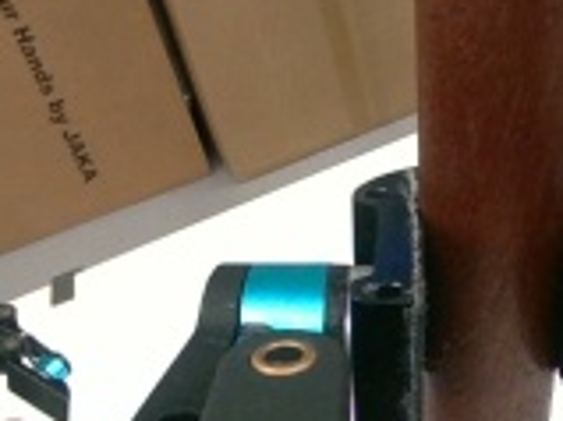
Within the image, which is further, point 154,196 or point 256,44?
point 154,196

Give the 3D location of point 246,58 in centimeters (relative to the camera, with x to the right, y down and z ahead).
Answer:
(-8.1, -38.9, 200.3)

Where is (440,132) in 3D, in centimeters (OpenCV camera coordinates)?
(1.8, -0.9, 8.6)

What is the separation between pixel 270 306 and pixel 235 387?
0.017m

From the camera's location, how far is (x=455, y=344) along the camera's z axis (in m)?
0.100

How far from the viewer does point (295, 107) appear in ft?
6.900

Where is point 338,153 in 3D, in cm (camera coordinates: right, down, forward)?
(16.6, -15.9, 216.3)

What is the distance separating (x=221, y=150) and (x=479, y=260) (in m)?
2.029

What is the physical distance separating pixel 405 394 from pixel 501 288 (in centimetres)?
2.1

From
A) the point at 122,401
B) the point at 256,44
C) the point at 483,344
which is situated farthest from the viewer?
the point at 256,44

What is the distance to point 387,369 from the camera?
0.078 meters

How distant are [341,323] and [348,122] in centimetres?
211.1

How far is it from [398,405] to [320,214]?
0.626 meters

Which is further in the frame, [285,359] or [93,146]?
[93,146]

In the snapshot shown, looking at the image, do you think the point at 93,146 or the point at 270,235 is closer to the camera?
the point at 270,235

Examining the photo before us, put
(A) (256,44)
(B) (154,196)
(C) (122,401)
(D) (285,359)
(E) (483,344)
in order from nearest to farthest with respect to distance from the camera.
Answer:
(D) (285,359)
(E) (483,344)
(C) (122,401)
(A) (256,44)
(B) (154,196)

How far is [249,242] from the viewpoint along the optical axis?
701mm

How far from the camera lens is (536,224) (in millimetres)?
87

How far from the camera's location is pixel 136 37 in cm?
199.2

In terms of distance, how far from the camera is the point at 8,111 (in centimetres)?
197.5

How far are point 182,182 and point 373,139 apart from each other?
543 mm

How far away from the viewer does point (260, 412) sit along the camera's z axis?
0.209 feet

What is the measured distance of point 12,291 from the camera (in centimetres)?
198.2
